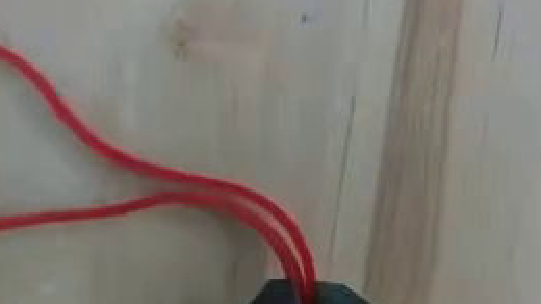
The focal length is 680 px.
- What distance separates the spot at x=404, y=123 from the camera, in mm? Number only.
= 114
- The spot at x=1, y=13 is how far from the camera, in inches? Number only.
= 4.1
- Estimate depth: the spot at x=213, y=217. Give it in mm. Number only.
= 110
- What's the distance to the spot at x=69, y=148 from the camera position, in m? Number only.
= 0.107
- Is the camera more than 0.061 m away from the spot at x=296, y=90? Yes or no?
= yes
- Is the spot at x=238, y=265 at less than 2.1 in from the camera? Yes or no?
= no
